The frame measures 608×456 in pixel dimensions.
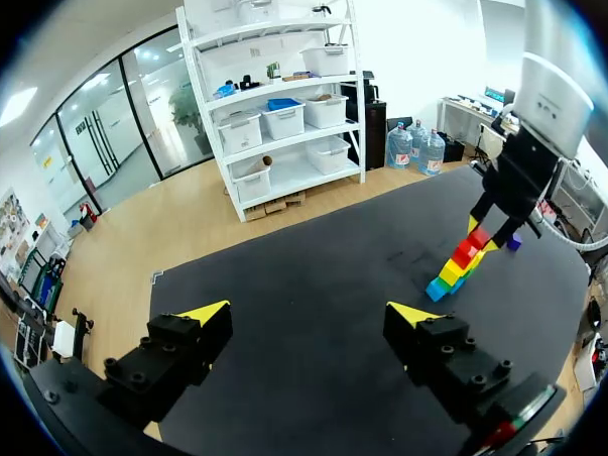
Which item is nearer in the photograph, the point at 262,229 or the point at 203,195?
the point at 262,229

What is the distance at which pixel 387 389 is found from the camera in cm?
22.1

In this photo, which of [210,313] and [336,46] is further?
[336,46]

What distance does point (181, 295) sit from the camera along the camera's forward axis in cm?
38.1

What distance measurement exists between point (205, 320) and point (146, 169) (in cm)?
350.0

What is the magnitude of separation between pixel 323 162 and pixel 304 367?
1.55m

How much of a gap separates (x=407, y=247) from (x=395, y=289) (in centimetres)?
10.5

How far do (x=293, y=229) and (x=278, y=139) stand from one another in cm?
108.2

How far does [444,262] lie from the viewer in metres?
0.36

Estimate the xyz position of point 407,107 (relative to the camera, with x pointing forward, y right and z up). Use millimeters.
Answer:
(1928, 1180, 1377)

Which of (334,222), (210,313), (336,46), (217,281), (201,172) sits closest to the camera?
(210,313)

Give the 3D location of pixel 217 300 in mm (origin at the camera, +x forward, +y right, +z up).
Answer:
(370, -168, -139)

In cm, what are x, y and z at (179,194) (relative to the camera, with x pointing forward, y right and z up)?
(217.1, -145.8, 39.5)

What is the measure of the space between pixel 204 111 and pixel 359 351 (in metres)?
1.41

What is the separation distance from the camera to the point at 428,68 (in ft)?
5.33

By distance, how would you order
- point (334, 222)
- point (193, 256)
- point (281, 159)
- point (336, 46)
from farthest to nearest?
1. point (281, 159)
2. point (193, 256)
3. point (336, 46)
4. point (334, 222)

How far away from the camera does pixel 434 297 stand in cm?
30.6

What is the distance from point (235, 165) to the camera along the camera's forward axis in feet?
5.01

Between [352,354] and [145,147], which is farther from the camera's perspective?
[145,147]

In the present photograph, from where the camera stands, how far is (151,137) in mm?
2176

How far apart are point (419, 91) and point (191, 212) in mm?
2838

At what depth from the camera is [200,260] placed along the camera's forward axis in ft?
1.47

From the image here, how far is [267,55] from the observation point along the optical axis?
1286mm
